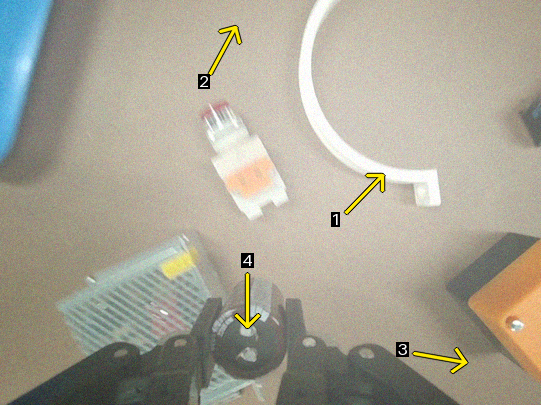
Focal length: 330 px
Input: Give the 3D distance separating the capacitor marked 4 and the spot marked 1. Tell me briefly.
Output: 15.3 cm or so.
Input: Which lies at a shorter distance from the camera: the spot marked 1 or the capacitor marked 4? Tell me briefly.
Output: Closer: the capacitor marked 4
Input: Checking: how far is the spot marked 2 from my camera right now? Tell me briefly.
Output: I'd say 24.2 cm.
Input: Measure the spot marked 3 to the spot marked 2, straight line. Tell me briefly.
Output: Close to 32.0 cm.
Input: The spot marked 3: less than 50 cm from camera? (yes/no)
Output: Yes.
